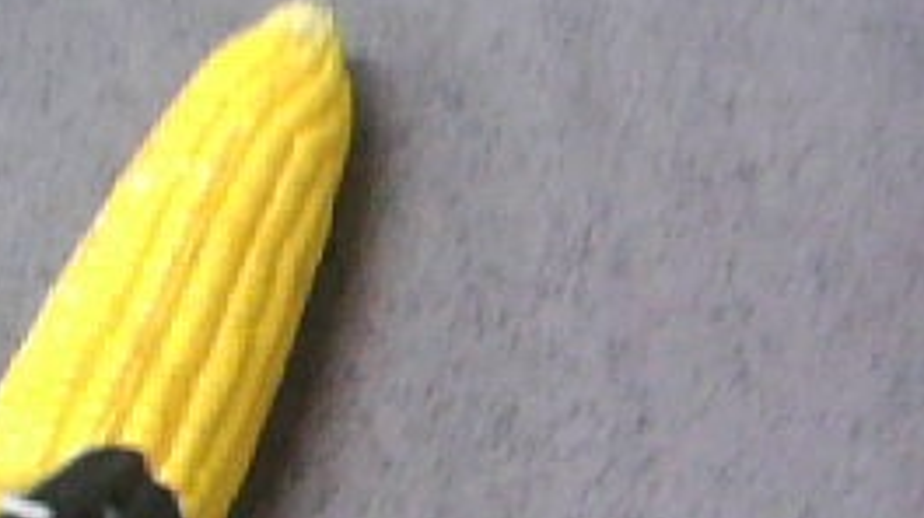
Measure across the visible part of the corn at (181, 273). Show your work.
Real size ≈ 4.9 cm
Opposite edges: (81, 238), (299, 314)
Size in pixels = √((299 − 81)² + (314 − 238)²) = 231 px
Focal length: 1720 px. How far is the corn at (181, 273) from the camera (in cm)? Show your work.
Distance = focal length × real size / size in pixels = 1720 × 4.9 / 231 = 36.5 cm
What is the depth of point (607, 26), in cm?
50.0
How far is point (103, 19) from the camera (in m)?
0.514
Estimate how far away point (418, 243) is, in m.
0.431
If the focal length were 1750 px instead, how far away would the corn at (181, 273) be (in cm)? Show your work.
Distance = focal length × real size / size in pixels = 1750 × 4.9 / 231 = 37.1 cm
